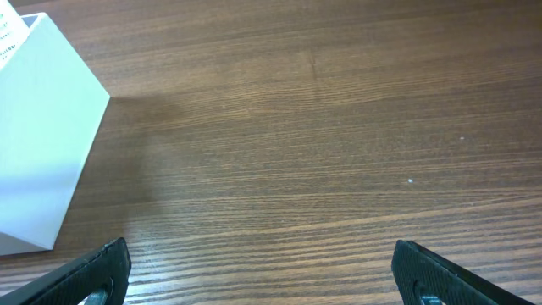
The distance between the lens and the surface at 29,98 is 21.4 cm.
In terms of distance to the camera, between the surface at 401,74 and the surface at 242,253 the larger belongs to the surface at 401,74.
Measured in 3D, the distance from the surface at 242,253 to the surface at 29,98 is 20.6 cm.
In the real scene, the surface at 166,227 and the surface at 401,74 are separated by 27.8 cm, point to point.
